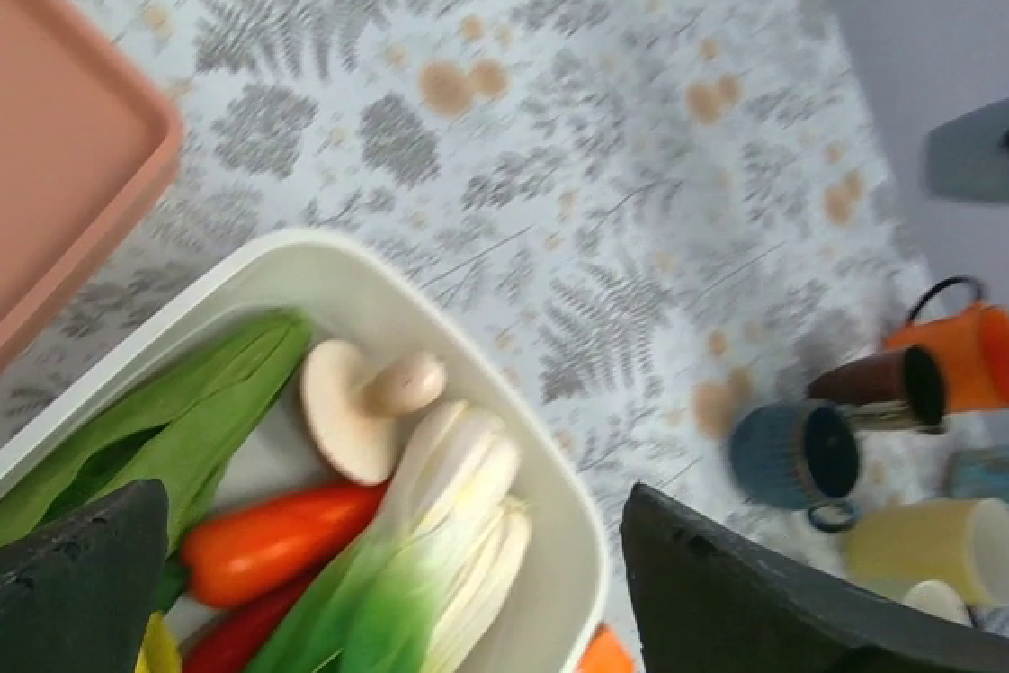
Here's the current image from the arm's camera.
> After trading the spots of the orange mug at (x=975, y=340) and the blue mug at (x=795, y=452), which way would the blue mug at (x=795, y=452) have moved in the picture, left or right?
right
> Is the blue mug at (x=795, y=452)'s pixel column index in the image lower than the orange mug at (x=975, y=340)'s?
yes
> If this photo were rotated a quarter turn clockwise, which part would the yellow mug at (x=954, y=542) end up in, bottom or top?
bottom
